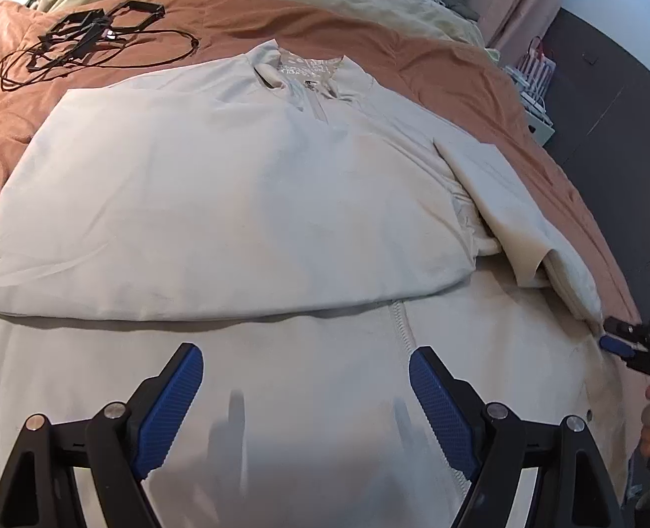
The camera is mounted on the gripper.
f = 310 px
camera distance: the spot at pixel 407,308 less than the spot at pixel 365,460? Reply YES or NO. NO.
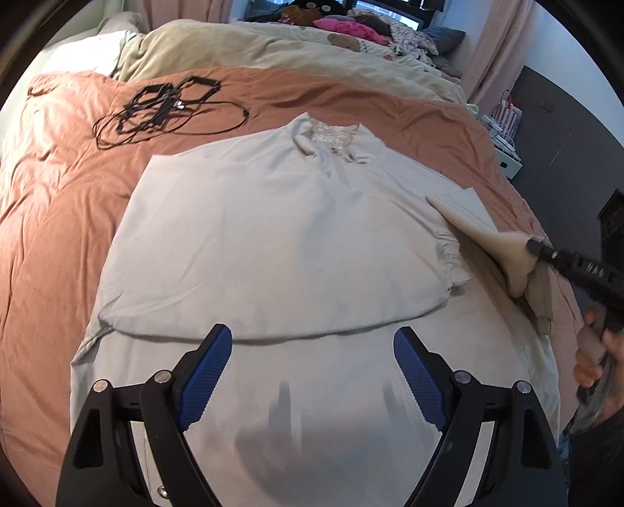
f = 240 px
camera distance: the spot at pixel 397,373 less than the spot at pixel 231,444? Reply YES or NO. NO.
